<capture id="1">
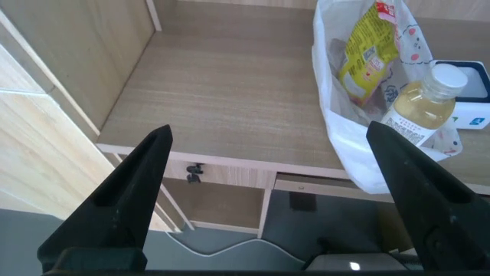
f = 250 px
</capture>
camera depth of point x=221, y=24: 618mm.
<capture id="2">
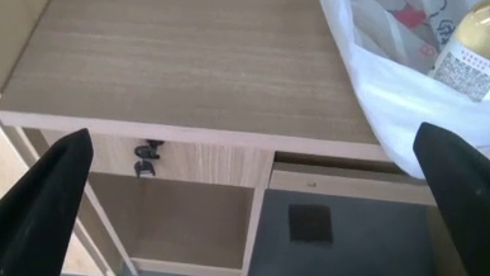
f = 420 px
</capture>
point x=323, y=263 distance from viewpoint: 1075mm.
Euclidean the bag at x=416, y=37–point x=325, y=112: 150mm.
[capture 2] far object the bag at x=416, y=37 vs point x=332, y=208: Point x=332, y=208.
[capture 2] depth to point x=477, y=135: 397mm.
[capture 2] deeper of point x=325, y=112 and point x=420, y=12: Point x=420, y=12.
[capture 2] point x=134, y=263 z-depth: 957mm.
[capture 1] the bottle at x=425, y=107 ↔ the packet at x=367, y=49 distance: 174mm.
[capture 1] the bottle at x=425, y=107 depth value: 294mm.
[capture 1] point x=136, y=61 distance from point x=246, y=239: 765mm.
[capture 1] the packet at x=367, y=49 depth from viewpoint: 424mm.
